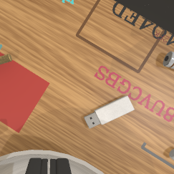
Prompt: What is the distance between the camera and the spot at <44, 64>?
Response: 182 millimetres

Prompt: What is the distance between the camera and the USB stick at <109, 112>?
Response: 181 millimetres

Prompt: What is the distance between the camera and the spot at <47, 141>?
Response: 179 millimetres

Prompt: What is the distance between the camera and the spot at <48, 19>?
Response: 185 millimetres

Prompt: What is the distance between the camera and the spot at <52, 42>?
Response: 184 millimetres

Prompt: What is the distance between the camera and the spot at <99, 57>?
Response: 189 millimetres

